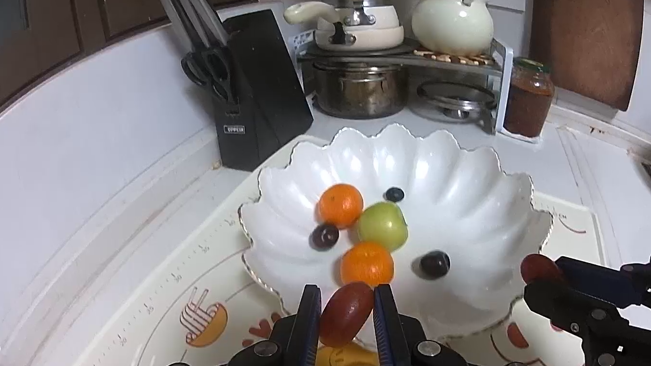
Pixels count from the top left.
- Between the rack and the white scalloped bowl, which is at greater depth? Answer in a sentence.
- When the rack and the white scalloped bowl are compared by camera distance, the farther is the rack.
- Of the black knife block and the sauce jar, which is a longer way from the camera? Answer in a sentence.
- Of the black knife block and the sauce jar, the one farther from the camera is the sauce jar.
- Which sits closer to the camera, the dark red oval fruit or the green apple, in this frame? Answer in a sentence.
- Looking at the dark red oval fruit and the green apple, the camera sits closer to the dark red oval fruit.
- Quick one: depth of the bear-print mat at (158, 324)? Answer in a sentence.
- The distance from the camera to the bear-print mat is 9.5 inches.
